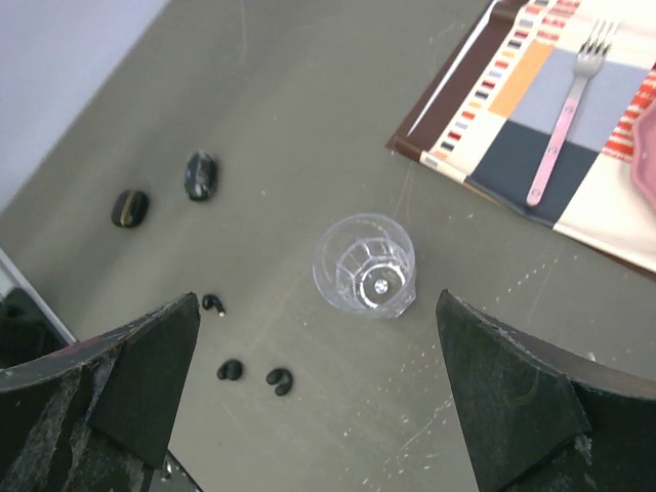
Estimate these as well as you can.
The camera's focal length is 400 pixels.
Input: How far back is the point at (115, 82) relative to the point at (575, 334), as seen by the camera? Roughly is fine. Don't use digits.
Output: Thirty-two centimetres
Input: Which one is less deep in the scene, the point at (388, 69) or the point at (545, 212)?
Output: The point at (545, 212)
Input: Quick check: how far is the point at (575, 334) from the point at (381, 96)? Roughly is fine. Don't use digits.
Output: Thirty-two centimetres
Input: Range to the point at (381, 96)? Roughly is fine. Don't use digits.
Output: Forty-eight centimetres
